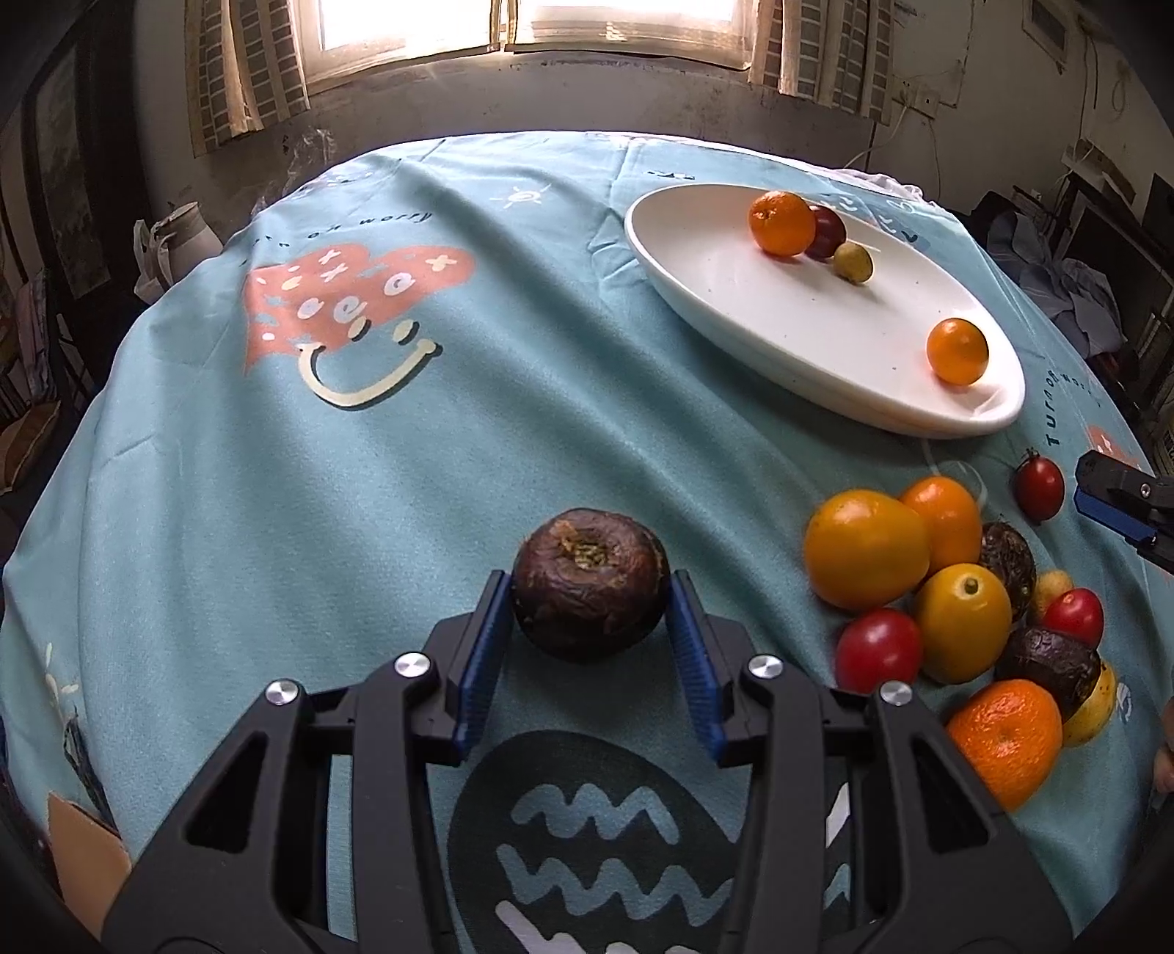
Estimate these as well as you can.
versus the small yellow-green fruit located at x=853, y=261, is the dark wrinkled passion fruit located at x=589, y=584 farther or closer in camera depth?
closer

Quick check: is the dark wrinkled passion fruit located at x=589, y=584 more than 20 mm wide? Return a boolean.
true

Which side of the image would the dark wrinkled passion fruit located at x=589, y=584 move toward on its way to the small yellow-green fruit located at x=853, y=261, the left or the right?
right

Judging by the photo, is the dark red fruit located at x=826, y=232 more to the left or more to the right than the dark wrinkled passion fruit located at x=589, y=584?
right

